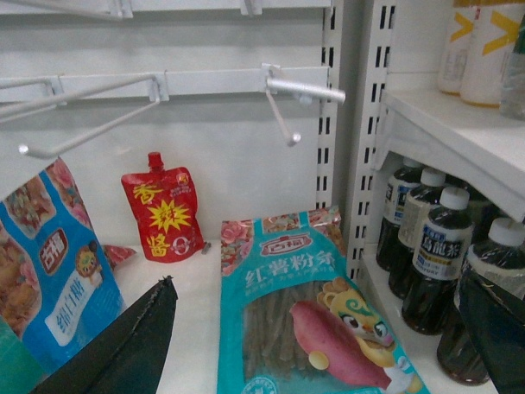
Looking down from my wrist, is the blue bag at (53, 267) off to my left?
Yep
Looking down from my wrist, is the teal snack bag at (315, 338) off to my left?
Nope
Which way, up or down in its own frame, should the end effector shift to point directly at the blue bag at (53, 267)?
Down
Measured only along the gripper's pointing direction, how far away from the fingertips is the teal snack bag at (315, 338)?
~17.1 cm
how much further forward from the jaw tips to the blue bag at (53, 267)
~16.2 cm
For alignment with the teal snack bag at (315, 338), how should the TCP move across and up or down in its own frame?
Right by 2.5 cm, then down by 22.1 cm
